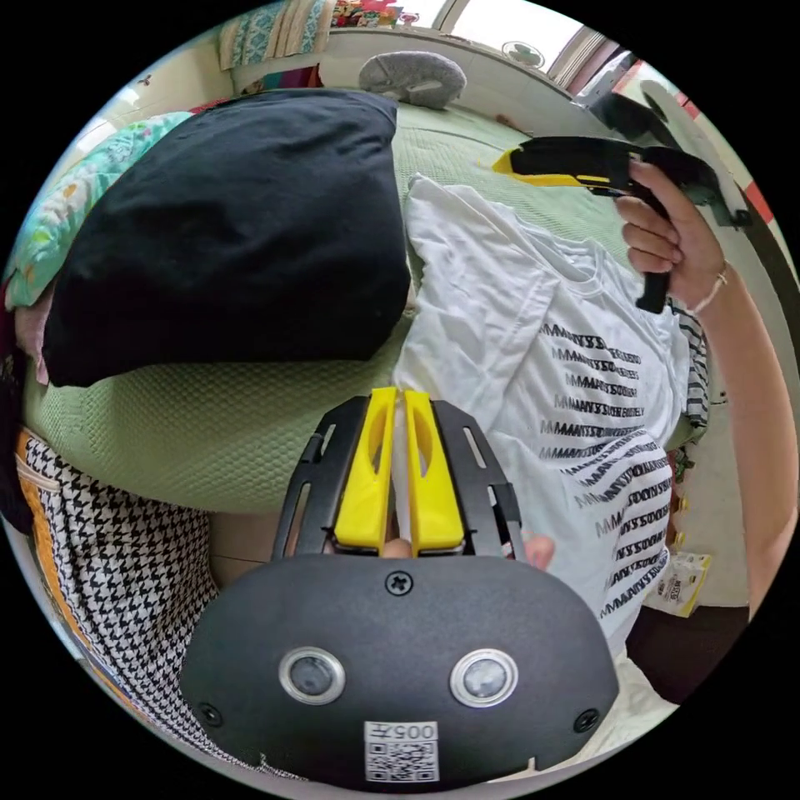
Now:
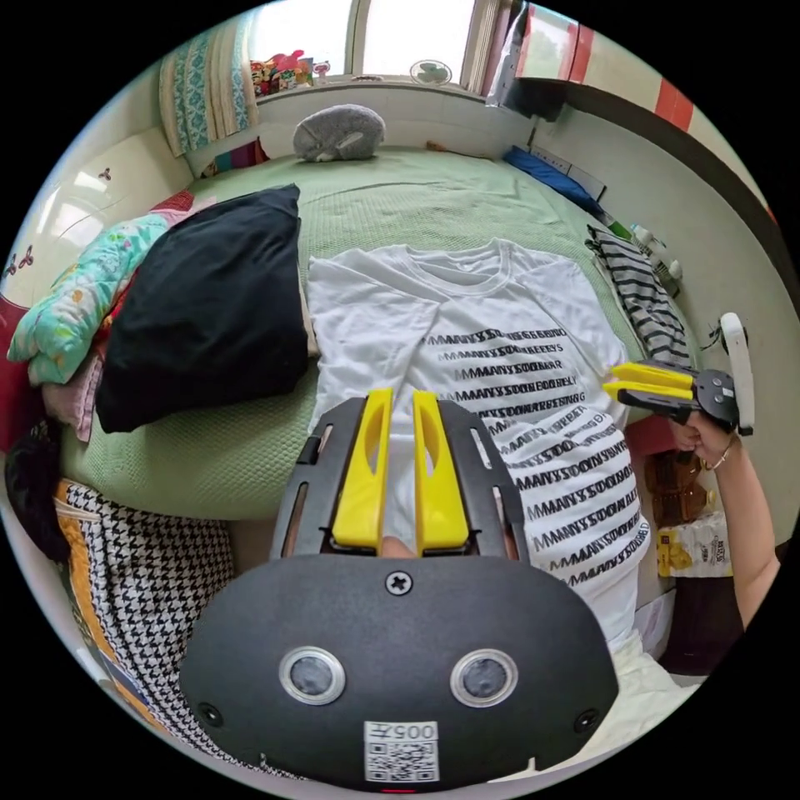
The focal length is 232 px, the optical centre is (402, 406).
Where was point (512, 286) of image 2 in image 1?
[605, 296]
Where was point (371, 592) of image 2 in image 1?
on the gripper
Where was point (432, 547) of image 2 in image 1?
on the gripper
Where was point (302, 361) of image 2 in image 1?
[397, 313]
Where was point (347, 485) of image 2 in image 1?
moved
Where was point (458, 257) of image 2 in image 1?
[558, 243]
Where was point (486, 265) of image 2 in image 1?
[582, 262]
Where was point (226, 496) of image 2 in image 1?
[235, 496]
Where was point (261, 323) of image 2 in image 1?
[348, 236]
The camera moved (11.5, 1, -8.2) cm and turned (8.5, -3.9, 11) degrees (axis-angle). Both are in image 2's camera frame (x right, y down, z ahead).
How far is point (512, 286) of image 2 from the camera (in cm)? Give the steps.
In image 1: (605, 296)
Lens distortion: too large to triangulate
Estimated depth ~ 34.7 cm
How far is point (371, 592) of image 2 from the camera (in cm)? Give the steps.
In image 1: it moves with the camera, so can't triangulate
Estimated depth ~ 4.5 cm
